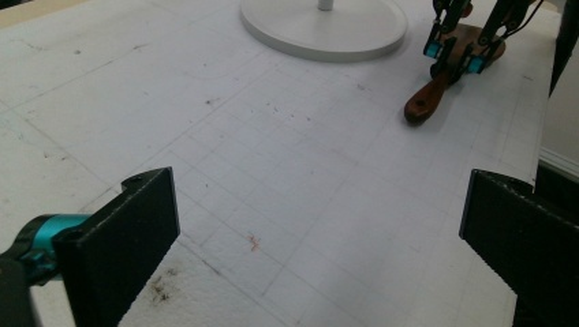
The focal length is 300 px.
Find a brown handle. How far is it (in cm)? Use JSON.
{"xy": [421, 105], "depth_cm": 26.6}
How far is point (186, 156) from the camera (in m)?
0.22
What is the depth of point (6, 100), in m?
0.24
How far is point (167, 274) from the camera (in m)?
0.17
